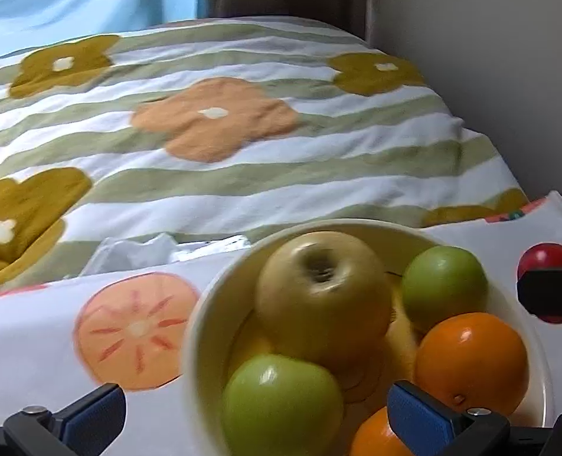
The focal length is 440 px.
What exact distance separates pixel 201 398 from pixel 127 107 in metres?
0.72

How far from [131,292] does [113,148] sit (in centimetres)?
48.3

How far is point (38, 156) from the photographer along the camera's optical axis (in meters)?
0.67

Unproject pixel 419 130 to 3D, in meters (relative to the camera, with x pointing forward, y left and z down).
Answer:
(0.750, -0.246, -0.179)

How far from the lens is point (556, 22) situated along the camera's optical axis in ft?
2.24

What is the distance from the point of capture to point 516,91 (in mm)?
848

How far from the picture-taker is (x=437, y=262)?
23.8cm

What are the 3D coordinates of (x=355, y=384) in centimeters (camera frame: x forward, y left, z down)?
(22.9, -4.2, 8.5)

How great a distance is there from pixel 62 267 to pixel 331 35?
96.5cm

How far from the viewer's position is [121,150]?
2.235 ft

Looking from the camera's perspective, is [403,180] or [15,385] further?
[403,180]

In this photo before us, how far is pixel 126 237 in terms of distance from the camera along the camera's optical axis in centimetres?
54.0

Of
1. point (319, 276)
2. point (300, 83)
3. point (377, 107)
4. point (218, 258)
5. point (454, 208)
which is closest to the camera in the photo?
point (319, 276)

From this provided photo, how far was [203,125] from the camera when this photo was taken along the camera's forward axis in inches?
29.28

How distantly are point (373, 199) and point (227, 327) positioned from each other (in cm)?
42.8

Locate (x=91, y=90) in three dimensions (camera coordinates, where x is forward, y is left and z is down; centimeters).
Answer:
(84.4, 39.2, -30.3)

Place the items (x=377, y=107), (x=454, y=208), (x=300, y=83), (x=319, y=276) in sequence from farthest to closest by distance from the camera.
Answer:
1. (x=300, y=83)
2. (x=377, y=107)
3. (x=454, y=208)
4. (x=319, y=276)

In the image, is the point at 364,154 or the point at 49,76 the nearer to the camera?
the point at 364,154

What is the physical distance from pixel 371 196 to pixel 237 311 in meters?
0.42

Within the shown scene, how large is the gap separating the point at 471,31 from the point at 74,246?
3.192 feet

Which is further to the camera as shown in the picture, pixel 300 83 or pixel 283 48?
pixel 283 48

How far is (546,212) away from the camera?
0.34m

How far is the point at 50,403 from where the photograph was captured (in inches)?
8.26
